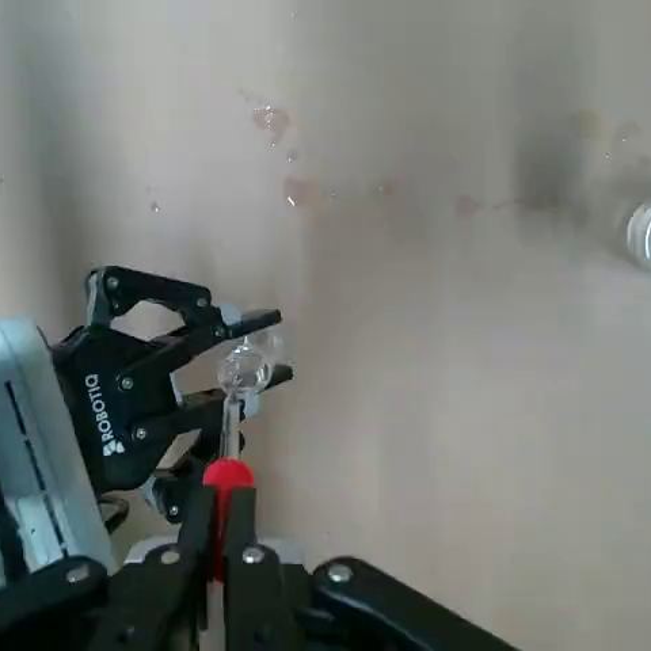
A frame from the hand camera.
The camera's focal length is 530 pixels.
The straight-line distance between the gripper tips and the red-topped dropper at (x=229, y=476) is 1.2 centimetres.
